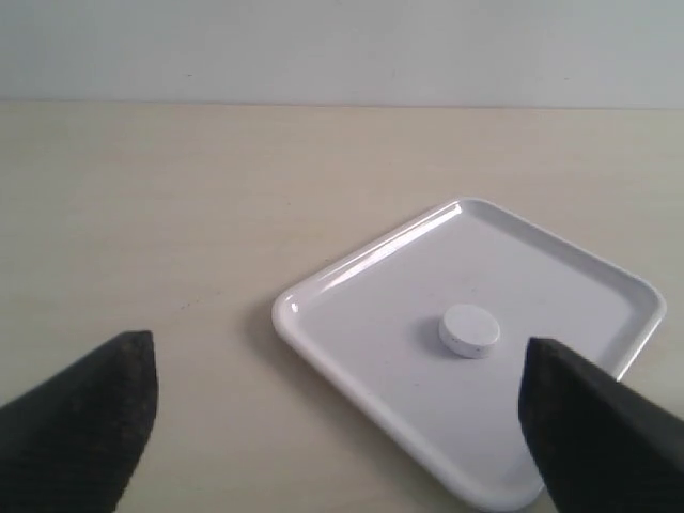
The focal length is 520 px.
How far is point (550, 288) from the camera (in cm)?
42.4
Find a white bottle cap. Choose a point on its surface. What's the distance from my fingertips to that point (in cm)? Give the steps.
Where the fingertips would meet: at (347, 373), depth ~ 12.0 cm
White bottle cap: at (468, 330), depth ~ 35.7 cm
Ahead = object depth - fingertip depth = 35.7 - 12.0 = 23.7 cm
Right of the fingertips ~ 8.6 cm
Down from the fingertips ~ 3.4 cm
Straight-line distance = sqrt(ahead**2 + right**2 + down**2) = sqrt(23.7**2 + 8.6**2 + 3.4**2) = 25.4 cm
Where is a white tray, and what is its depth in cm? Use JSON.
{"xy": [361, 320], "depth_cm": 37.5}
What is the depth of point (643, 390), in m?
0.35
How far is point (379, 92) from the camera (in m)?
0.70
